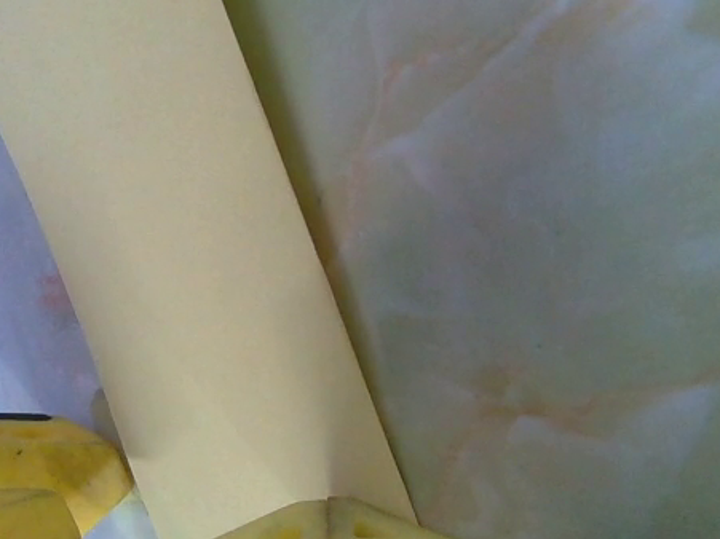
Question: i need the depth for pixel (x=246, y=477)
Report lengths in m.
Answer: I'd estimate 0.112 m.

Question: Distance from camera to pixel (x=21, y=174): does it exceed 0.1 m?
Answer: yes

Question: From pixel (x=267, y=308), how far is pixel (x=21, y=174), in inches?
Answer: Approximately 4.0 in.

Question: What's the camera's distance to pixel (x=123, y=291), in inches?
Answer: I'd estimate 5.1 in.

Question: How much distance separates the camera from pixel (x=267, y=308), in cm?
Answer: It's about 9.1 cm away.

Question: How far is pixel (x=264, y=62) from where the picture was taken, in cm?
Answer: That's 7.9 cm.

